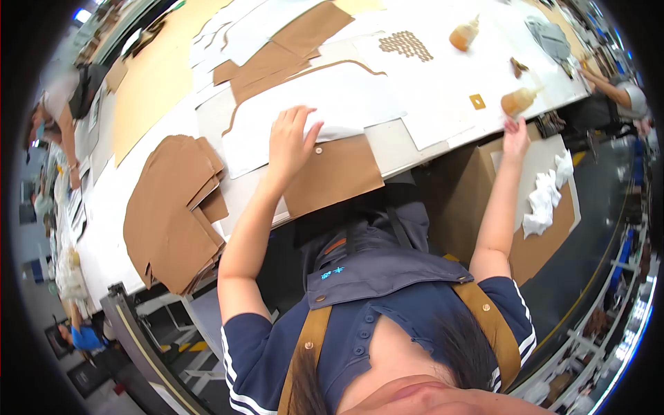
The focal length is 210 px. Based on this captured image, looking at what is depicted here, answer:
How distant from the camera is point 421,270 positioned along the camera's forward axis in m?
0.281

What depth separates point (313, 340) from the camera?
0.692ft

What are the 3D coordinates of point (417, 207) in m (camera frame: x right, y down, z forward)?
(0.218, 0.005, 0.598)

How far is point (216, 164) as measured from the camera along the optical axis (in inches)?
16.04

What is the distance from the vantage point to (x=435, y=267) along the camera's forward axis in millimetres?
294

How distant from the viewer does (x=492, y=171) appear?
454 mm

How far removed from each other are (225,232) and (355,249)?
0.995 feet

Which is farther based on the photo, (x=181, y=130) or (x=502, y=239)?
(x=181, y=130)

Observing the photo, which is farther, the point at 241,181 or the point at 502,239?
the point at 241,181

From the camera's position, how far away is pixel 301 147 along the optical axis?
345mm

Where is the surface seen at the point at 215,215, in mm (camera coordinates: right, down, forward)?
(-293, 22, 427)

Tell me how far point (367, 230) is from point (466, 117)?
1.260 ft

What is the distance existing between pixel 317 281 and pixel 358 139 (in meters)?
0.283

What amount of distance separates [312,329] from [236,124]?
1.466 ft

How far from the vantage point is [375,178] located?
423mm

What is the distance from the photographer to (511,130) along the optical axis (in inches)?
15.61

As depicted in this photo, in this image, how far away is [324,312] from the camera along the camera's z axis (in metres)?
0.245

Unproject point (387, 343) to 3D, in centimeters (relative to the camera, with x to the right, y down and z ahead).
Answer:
(4.9, 15.1, 19.5)

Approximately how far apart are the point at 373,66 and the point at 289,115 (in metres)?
0.249

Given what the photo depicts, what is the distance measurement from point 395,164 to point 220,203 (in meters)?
0.396
